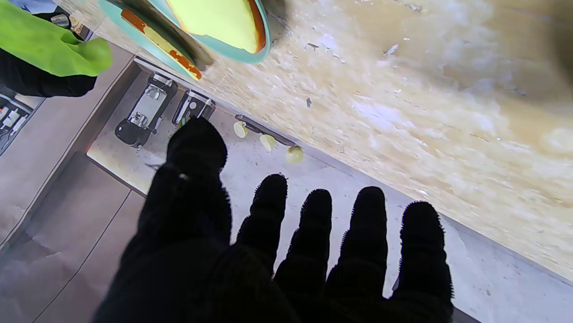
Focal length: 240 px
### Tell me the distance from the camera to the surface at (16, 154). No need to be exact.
Approx. 27 inches

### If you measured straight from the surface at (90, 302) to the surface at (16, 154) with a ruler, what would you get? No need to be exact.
Approx. 19 inches

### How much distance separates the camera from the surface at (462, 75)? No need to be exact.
Approx. 6 inches

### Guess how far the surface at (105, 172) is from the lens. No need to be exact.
Approx. 27 inches

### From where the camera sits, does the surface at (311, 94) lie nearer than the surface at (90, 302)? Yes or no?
Yes

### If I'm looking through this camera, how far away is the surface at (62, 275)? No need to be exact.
Approx. 25 inches

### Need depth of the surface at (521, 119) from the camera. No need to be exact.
Approx. 6 inches

